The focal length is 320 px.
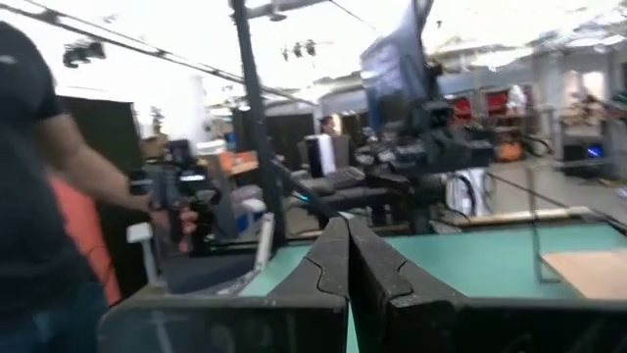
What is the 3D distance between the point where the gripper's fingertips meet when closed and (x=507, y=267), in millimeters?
591

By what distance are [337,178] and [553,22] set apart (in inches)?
187.90

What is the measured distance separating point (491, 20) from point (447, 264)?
5.023 m

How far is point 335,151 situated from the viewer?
7.530 ft

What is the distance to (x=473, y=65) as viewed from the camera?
4.646m

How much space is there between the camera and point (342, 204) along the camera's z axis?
4.019ft

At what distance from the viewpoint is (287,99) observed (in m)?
4.582

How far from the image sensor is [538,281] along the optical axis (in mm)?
506

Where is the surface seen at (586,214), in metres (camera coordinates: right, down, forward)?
(0.644, 0.088, 0.744)

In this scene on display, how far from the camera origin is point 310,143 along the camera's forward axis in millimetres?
2181

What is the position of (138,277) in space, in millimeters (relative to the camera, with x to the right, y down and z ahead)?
(-1515, 852, 2676)

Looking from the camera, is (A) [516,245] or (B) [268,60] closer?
(A) [516,245]

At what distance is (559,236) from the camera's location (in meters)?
0.662

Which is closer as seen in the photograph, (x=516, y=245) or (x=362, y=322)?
(x=362, y=322)

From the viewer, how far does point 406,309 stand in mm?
53

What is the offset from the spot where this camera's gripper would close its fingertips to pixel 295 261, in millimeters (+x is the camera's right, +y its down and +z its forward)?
(-61, 185, 657)

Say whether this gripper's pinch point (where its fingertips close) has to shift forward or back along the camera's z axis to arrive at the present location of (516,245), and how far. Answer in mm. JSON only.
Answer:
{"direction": "forward", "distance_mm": 543}

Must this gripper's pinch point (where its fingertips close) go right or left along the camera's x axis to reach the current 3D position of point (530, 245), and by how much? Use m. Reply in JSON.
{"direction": "right", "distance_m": 0.431}

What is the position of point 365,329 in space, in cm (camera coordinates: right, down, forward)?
(1.2, 3.7, 7.7)

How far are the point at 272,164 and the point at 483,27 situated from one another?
192.80 inches

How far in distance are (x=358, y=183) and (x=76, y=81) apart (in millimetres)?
3642

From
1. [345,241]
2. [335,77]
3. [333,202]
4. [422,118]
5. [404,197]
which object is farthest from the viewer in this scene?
[335,77]

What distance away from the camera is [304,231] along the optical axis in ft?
3.150

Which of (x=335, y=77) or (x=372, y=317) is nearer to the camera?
(x=372, y=317)

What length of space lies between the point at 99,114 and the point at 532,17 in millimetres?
5442

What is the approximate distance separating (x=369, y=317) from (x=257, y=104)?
77.1 centimetres

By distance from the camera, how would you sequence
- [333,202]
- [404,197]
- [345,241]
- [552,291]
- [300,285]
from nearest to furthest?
[300,285] < [345,241] < [552,291] < [404,197] < [333,202]
